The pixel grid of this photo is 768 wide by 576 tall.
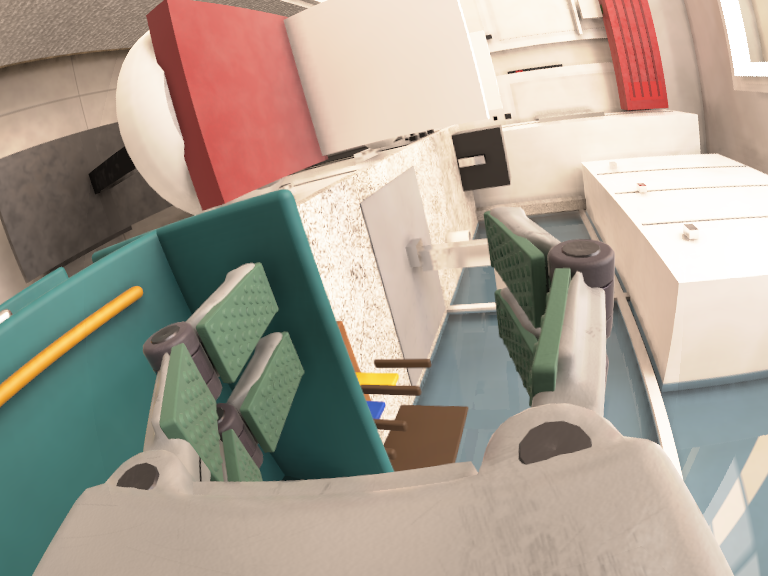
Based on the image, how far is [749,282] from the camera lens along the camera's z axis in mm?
574

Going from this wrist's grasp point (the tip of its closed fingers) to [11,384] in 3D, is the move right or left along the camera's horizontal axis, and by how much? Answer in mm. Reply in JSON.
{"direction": "left", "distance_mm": 137}

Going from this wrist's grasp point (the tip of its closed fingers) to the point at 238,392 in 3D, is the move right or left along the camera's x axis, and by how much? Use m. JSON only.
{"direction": "left", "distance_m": 0.047}

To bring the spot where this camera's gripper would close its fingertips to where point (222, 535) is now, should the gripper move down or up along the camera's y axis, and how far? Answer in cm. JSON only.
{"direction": "down", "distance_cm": 1.7}

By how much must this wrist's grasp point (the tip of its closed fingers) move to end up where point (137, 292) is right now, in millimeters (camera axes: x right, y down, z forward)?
(-113, -7, 22)

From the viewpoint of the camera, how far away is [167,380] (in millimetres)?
71

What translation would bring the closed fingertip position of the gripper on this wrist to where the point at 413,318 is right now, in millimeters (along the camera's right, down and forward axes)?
(81, 74, 909)

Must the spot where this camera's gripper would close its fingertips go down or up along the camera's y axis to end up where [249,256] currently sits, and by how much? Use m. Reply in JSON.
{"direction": "up", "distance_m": 0.023}

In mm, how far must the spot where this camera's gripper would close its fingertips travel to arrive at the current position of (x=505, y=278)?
43

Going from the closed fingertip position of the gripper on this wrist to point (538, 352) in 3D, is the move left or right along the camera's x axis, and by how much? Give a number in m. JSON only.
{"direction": "right", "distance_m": 0.023}

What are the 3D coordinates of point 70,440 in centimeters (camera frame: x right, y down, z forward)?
(-13.1, 6.4, 11.3)

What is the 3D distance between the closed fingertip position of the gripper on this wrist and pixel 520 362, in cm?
4.8

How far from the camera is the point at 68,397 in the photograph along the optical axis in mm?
116

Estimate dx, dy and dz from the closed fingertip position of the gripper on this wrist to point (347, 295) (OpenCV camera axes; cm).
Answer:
(-6.9, 0.5, 59.2)

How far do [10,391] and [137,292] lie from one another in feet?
0.248

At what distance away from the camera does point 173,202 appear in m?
0.531

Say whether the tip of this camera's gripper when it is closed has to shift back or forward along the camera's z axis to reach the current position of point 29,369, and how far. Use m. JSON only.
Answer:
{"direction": "back", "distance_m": 0.031}

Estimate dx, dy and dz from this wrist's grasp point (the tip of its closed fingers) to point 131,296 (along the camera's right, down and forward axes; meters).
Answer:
(-0.114, -0.006, 0.018)
